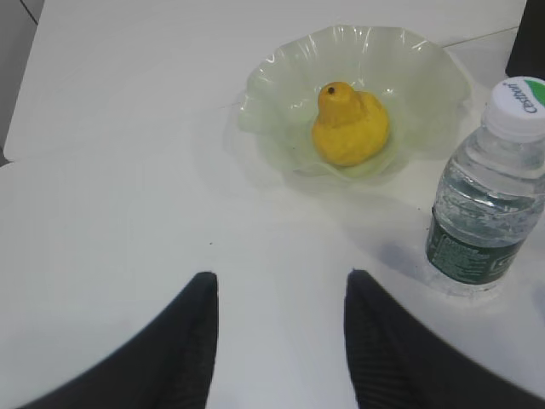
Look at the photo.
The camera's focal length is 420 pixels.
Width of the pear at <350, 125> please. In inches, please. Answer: About 2.7 in.
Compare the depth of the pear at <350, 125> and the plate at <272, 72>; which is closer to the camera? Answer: Looks like the pear.
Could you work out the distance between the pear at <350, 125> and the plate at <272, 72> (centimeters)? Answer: It comes to 13.0 cm.
